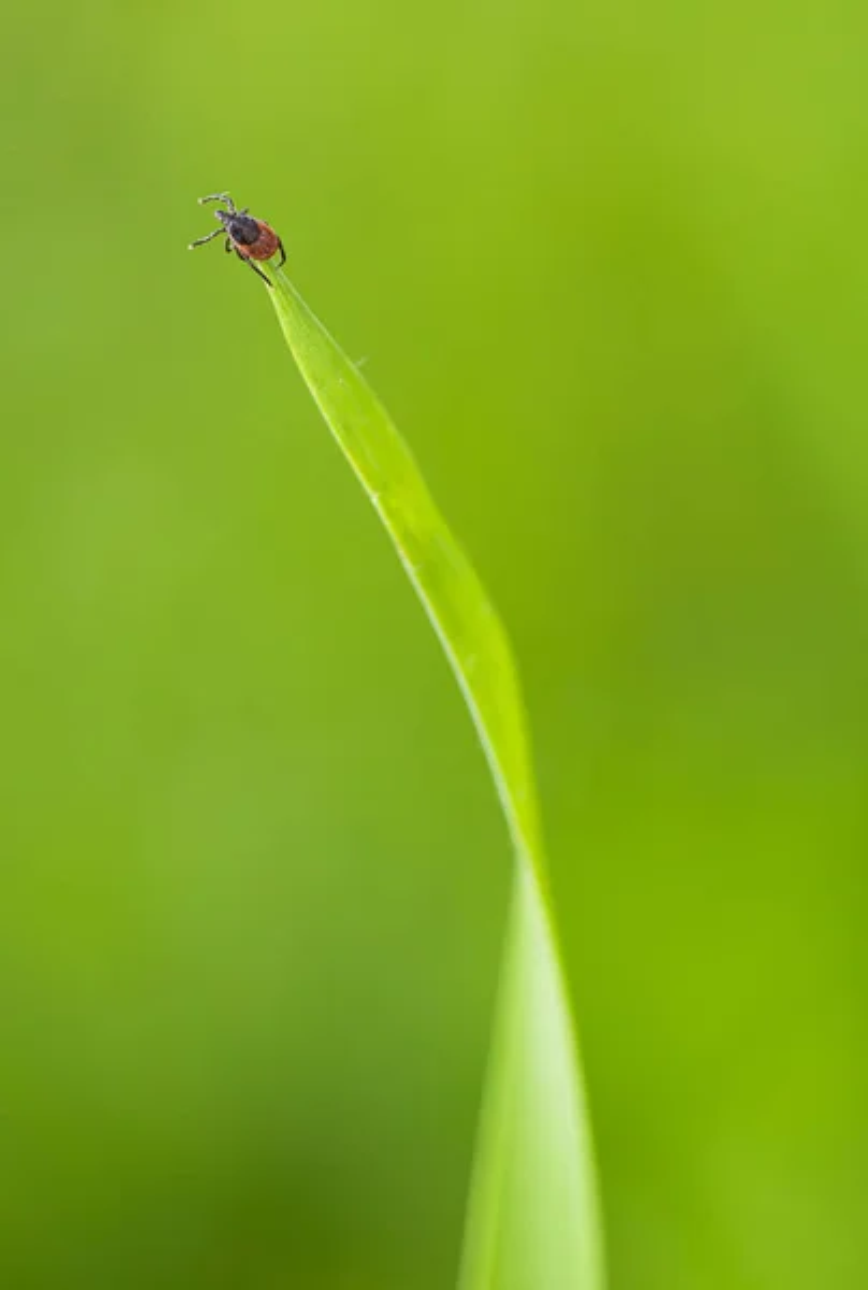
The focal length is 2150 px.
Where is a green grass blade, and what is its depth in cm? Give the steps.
Pixel: (536, 998)
Edges: (286, 276), (570, 1282)
Size in pixels = sqrt((570 - 286)^2 + (1282 - 276)^2) = 1045 px
Actual size ≈ 4.6 cm
Distance from the camera = focal length * actual size / size in pixels = 2150 * 4.6 / 1045 = 9.5 cm
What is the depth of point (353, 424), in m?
0.089
